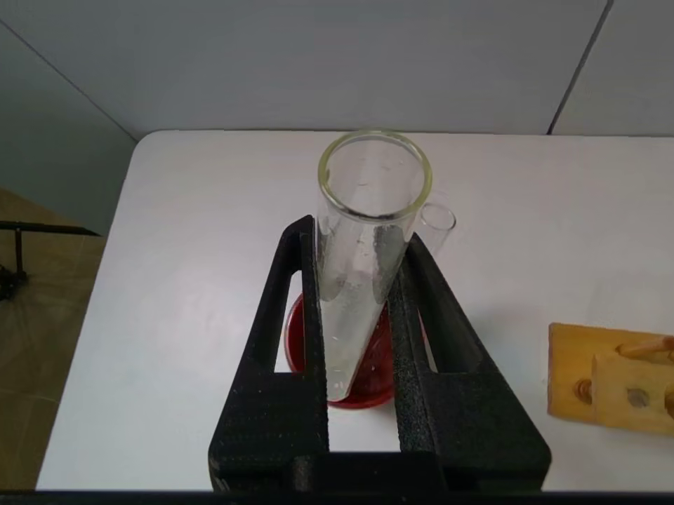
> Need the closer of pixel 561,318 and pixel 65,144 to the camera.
Pixel 561,318 is closer to the camera.
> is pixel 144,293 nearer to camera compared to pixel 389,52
no
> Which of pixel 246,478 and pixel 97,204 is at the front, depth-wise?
The closer one is pixel 246,478.
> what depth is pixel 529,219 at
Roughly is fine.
Somewhere near 368 millimeters.
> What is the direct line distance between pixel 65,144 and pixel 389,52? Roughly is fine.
They're about 434 millimeters apart.
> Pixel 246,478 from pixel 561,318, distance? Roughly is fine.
Approximately 326 millimeters.
